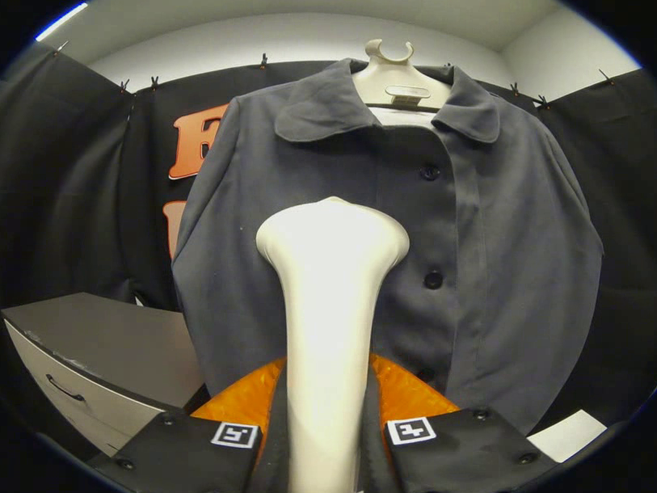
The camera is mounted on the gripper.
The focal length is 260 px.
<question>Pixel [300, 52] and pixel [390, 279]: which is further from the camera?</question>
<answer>pixel [300, 52]</answer>
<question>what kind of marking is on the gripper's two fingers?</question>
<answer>each finger has a square black and white marker on it.</answer>
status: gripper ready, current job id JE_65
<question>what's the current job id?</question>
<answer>JE_65</answer>
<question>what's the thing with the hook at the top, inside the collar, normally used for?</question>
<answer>hanging up clothes</answer>
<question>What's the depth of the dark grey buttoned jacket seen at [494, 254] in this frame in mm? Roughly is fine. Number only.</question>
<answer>196</answer>
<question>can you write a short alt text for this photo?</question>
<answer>a gripper holds a pale, smooth object in front of a garment hanging against black curtains.</answer>
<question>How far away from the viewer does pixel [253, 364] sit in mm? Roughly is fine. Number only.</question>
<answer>193</answer>
